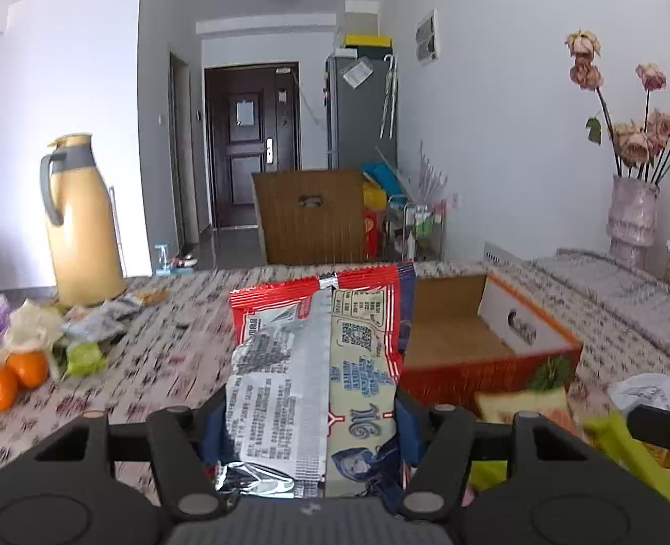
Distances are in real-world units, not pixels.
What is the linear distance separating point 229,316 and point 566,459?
531mm

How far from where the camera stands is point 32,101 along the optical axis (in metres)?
2.103

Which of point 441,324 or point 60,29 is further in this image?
point 60,29

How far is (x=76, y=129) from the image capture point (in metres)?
2.261

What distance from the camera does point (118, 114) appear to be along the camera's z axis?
7.538 feet

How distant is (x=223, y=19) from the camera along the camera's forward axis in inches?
146.01

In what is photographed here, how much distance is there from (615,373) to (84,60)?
327.7 centimetres

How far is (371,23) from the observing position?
3253mm

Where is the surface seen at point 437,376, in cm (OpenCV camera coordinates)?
(8.4, 8.4, 30.1)

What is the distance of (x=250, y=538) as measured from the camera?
47mm

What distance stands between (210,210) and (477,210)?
359.8 cm

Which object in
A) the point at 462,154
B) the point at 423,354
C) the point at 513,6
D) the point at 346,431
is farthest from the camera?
the point at 462,154

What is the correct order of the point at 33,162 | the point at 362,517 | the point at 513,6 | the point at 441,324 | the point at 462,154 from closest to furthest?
the point at 362,517, the point at 441,324, the point at 513,6, the point at 462,154, the point at 33,162

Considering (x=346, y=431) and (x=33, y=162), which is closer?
(x=346, y=431)

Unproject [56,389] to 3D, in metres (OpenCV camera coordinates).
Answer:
(-0.323, 0.133, 0.349)

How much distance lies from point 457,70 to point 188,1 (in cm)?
299.5

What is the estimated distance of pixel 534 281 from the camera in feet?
2.313

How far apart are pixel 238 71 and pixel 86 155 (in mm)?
4398

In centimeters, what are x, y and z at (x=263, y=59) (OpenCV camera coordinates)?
(-83.4, -264.1, 418.1)

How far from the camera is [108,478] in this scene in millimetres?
55

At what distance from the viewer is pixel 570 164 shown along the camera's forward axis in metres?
1.058

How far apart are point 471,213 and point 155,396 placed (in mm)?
1775

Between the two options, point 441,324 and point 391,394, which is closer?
point 391,394
